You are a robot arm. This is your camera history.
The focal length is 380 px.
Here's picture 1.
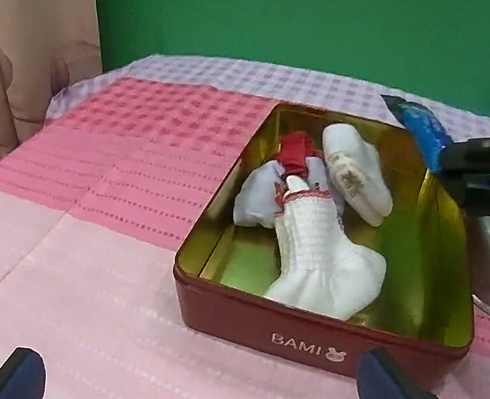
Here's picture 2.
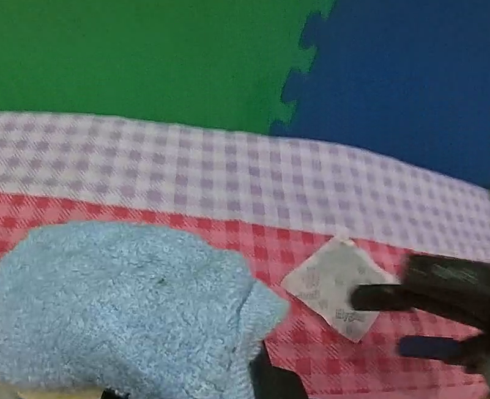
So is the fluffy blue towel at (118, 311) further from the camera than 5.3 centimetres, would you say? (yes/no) Yes
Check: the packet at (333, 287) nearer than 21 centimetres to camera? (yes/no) No
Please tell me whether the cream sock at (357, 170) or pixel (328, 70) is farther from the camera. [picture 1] Pixel (328, 70)
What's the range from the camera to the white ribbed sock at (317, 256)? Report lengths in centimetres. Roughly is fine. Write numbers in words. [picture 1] Twenty-two centimetres
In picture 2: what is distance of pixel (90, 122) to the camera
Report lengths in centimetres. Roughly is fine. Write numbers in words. Forty centimetres
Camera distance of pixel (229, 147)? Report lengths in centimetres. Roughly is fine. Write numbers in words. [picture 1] Forty centimetres
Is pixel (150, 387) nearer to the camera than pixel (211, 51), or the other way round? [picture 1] Pixel (150, 387)
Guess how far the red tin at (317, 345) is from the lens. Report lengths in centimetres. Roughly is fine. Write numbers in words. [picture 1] Nineteen centimetres
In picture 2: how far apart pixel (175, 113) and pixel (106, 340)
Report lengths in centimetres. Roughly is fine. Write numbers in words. Thirty-eight centimetres
